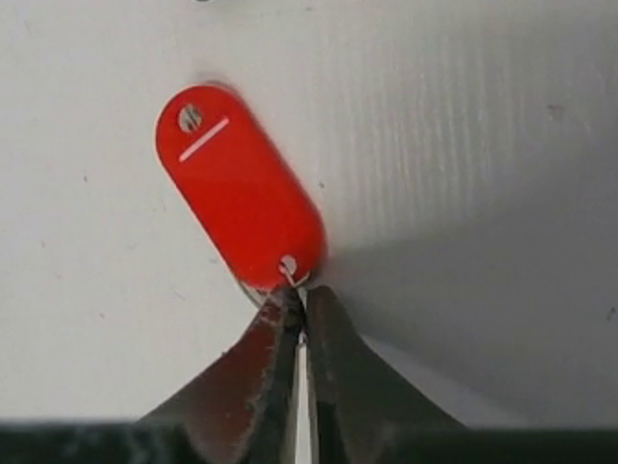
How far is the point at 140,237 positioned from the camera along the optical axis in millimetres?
191

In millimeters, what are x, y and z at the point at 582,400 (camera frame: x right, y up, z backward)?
(46, -28, -119)

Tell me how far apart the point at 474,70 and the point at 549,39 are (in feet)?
0.04

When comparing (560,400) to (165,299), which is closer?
(560,400)

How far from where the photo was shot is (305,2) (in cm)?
13.5

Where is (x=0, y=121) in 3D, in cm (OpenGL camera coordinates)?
(-9.8, 3.5, -22.5)

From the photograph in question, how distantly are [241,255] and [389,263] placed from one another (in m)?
0.03

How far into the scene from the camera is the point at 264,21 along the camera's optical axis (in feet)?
0.47

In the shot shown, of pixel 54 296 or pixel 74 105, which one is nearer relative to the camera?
pixel 74 105

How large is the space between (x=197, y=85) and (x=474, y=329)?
0.266 feet

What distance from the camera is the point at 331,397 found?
3.52 inches

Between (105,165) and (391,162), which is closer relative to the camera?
(391,162)

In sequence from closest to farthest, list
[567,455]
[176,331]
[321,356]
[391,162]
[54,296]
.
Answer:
[567,455] → [321,356] → [391,162] → [176,331] → [54,296]

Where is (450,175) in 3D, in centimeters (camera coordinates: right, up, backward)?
(2.5, 1.0, -12.4)

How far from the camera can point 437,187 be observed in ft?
0.42

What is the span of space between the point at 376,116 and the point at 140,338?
0.11 m

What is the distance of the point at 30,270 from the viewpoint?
0.24m

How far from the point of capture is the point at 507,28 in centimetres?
11.1

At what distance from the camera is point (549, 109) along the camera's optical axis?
4.32 inches

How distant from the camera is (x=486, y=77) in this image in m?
0.12

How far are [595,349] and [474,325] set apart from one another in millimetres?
22

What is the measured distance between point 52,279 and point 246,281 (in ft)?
0.33

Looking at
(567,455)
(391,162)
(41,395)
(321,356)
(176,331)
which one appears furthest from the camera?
(41,395)
